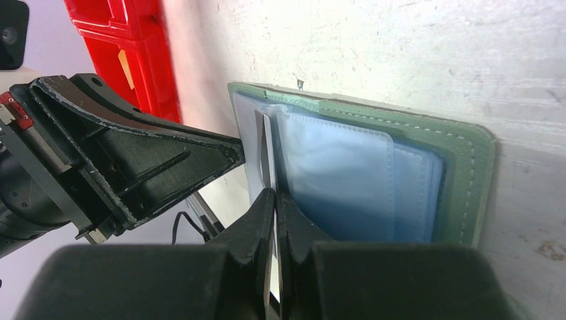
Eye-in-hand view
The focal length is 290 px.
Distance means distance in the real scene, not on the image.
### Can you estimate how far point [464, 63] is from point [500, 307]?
5.3cm

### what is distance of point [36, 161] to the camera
15.6cm

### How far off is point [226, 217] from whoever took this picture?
37.5cm

